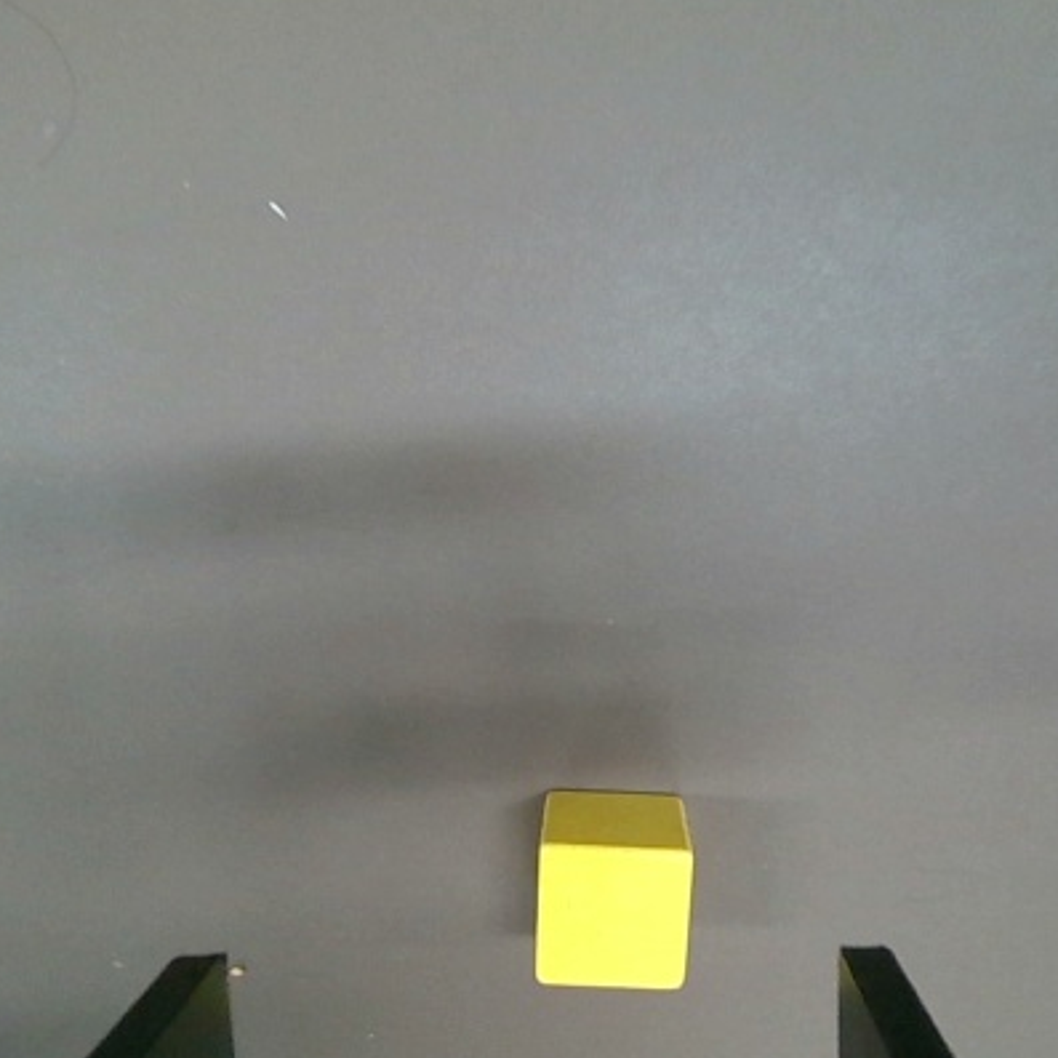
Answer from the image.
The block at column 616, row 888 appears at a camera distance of 32.4 cm.
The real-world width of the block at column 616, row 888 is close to 4.9 cm.
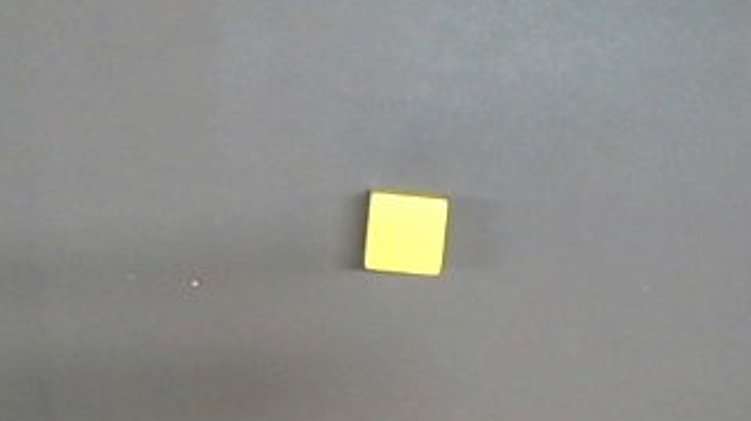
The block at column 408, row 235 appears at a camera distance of 57.6 cm.
